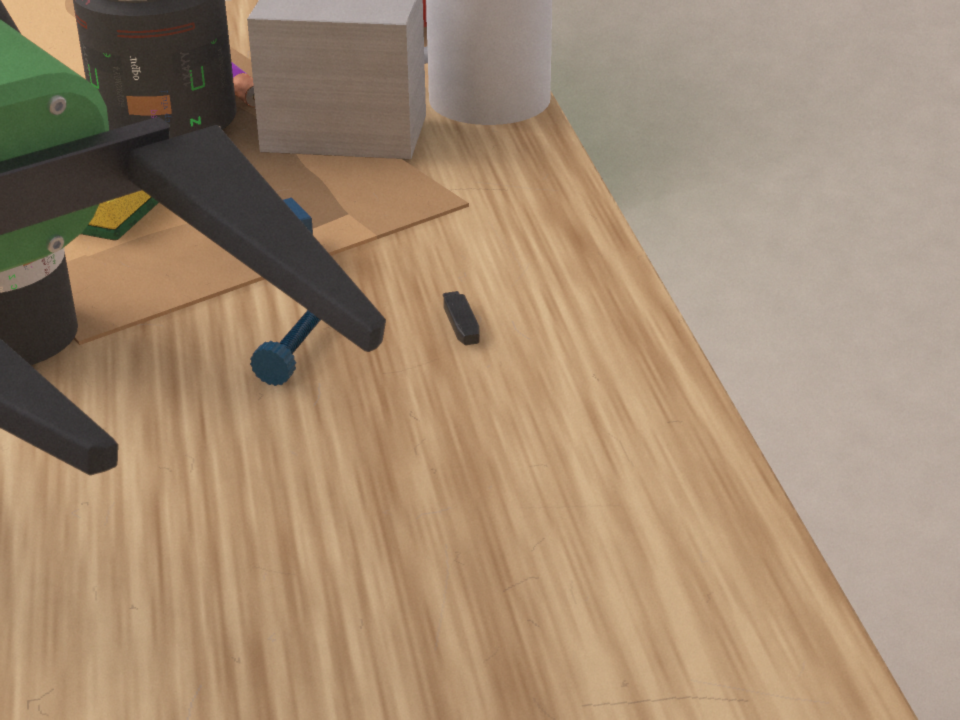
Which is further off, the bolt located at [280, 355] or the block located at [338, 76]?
the block
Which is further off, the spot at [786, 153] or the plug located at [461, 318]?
the spot at [786, 153]
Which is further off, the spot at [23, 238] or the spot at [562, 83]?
the spot at [562, 83]
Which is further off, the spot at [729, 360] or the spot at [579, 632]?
the spot at [729, 360]
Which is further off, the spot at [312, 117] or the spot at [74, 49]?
the spot at [74, 49]
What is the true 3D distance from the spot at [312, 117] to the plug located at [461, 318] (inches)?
approx. 7.8 inches
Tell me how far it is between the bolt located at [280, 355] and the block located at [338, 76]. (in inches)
approx. 8.7 inches
